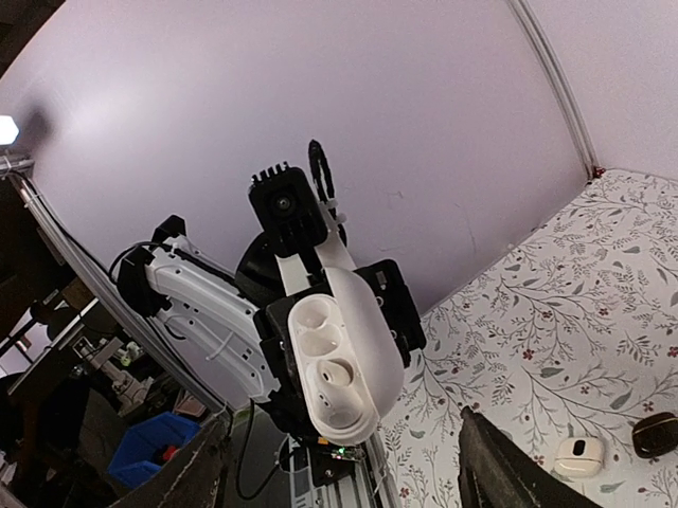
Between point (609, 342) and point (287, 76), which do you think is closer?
point (609, 342)

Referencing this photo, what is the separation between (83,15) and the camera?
0.468 m

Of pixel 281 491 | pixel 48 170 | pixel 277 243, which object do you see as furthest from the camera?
pixel 48 170

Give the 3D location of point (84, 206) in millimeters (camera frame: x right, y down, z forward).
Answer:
(-505, -89, 586)

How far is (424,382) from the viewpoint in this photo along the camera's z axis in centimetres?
53.2

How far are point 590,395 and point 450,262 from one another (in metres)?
0.428

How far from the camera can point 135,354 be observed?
1.088m

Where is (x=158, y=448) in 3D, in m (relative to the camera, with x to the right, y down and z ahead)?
(-0.469, 0.505, 0.755)

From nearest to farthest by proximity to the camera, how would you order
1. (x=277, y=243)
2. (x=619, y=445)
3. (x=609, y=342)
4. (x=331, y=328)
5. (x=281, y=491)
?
(x=331, y=328) < (x=277, y=243) < (x=619, y=445) < (x=609, y=342) < (x=281, y=491)

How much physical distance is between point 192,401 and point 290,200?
0.880 metres

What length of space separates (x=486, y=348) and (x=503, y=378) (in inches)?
2.73

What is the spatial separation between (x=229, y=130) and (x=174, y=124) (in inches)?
4.12

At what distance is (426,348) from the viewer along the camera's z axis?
594 millimetres

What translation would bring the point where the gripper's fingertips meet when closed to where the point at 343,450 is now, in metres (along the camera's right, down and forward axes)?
(0.004, 0.244, 0.392)

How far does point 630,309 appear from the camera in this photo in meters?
0.379

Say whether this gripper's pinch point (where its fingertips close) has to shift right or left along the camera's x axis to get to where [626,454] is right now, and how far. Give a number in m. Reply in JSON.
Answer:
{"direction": "right", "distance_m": 0.294}

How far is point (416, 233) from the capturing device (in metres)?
0.700

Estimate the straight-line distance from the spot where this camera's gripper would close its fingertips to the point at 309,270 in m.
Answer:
0.144

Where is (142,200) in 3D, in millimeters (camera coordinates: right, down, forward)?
(-371, -96, 604)

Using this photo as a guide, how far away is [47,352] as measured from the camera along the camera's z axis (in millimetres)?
626

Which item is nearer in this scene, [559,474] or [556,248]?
[559,474]

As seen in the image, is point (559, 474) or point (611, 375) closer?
point (559, 474)

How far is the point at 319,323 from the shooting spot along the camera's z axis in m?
0.147

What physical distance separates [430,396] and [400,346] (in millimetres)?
350

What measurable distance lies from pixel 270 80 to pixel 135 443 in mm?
894

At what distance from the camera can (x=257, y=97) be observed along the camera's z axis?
583mm

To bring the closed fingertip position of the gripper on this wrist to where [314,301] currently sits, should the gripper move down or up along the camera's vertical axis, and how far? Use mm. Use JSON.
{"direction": "up", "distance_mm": 32}
